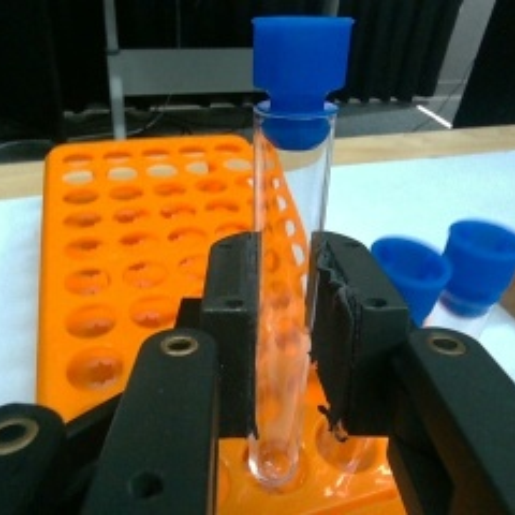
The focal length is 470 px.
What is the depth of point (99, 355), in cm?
15.6
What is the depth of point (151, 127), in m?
1.97
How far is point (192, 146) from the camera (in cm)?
29.2
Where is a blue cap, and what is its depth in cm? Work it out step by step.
Location: (486, 252)
Endpoints: (470, 304), (493, 223)
Size in the image = √((493 - 470)² + (304 - 223)²) = 84 px
True size ≈ 1.9 cm
Depth = focal length · true size / size in the image = 470 · 1.9 / 84 = 10.6 cm
